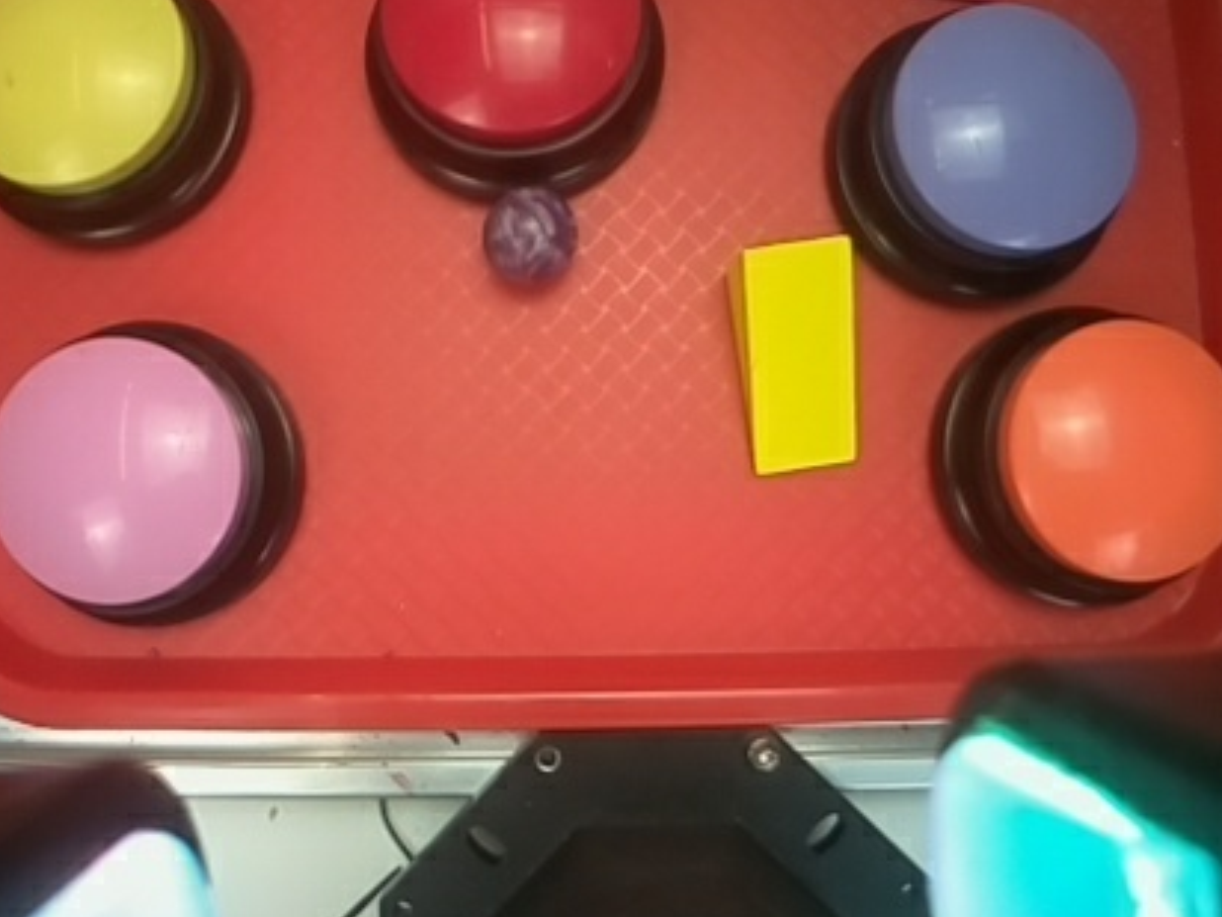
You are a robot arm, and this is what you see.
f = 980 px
required jaw opening for the small glossy dark purple ball (mm): 25
the red tray at pixel <570, 684> / the red button at pixel <514, 19> distance (mm): 177
distance camera to the red tray (mm): 269
distance the purple button at pixel <1009, 126> to the small glossy dark purple ball at pixel <526, 235> (mm): 131
